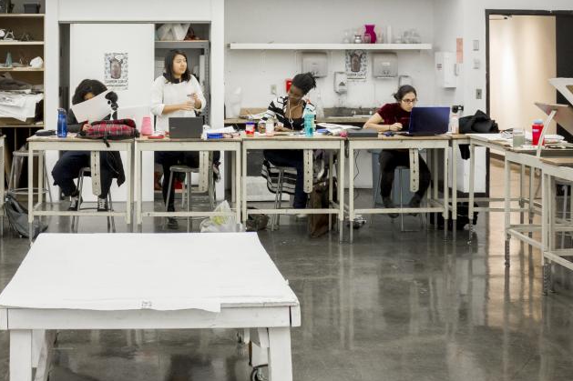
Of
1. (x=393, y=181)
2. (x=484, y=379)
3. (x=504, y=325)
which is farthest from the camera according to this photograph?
(x=393, y=181)

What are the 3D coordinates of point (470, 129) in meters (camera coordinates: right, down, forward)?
(1.65, -0.56, 7.34)

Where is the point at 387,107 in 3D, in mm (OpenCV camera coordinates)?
(929, -774, 7462)

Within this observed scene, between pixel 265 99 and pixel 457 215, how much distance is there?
310cm

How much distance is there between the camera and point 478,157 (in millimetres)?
9224

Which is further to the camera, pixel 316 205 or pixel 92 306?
pixel 316 205

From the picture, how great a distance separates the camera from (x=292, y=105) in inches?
286

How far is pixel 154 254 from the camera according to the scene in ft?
11.1

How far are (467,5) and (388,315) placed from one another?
545cm

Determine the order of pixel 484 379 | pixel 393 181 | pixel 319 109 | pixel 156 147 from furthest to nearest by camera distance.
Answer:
pixel 319 109 > pixel 393 181 > pixel 156 147 > pixel 484 379

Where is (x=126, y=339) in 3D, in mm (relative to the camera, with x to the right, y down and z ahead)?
(-810, 753, 3984)

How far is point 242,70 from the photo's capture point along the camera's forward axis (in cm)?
947

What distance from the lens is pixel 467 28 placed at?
29.6ft

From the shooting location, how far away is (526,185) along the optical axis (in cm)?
923

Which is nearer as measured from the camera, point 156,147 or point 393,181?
point 156,147

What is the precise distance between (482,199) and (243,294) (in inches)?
204

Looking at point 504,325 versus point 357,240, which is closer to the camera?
point 504,325

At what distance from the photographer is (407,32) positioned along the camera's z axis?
9655mm

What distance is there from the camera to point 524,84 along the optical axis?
12713 millimetres

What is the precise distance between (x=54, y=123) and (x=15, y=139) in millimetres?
696

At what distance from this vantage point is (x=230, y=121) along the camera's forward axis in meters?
8.63

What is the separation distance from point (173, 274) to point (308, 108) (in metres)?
4.24

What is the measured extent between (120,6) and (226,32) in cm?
141
